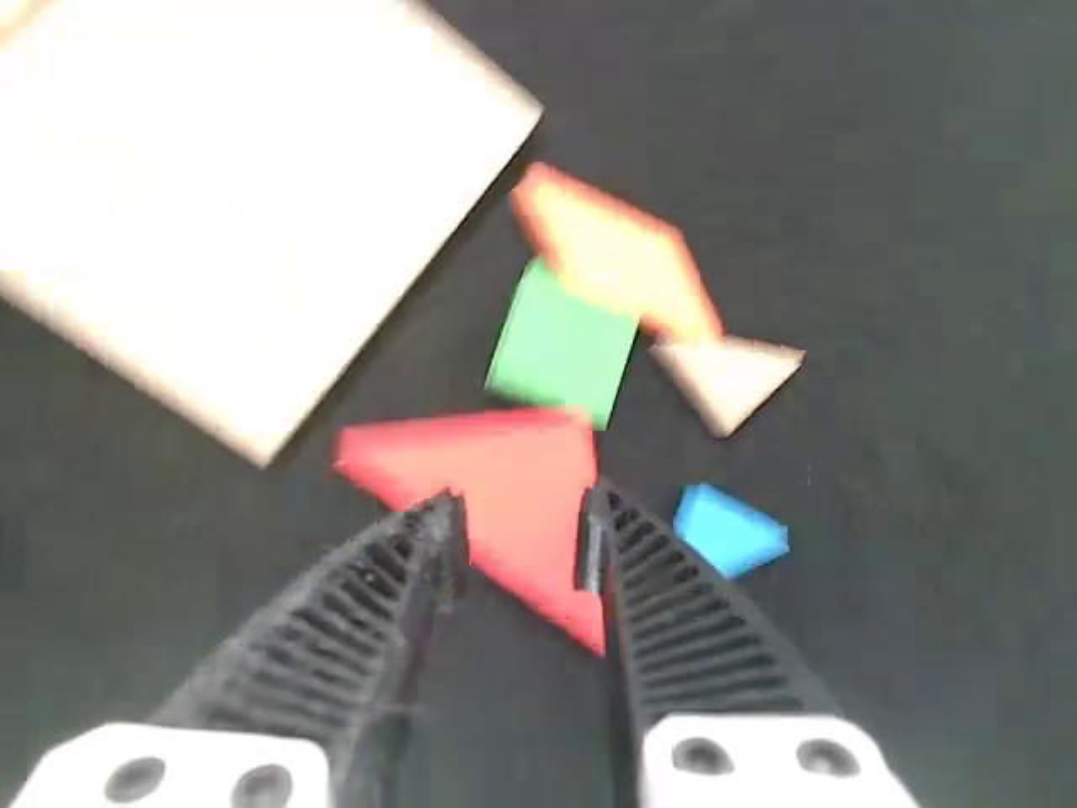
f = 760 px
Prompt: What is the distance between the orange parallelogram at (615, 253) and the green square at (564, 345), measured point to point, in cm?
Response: roughly 3.1 centimetres

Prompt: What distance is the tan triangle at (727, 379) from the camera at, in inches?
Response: I'd estimate 8.7 inches.

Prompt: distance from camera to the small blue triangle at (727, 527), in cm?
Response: Depth: 21.2 centimetres.

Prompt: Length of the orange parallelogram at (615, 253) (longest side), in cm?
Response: 6.5 centimetres or so.

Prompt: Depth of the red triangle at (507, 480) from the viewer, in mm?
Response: 192 millimetres, roughly.

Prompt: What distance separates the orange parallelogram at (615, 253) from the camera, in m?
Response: 0.212 metres from the camera.

